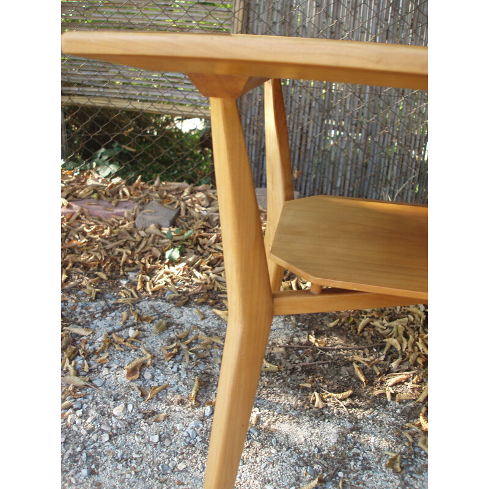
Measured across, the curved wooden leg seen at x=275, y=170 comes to 0.04 m.
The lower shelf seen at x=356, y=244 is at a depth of 1.17 m.
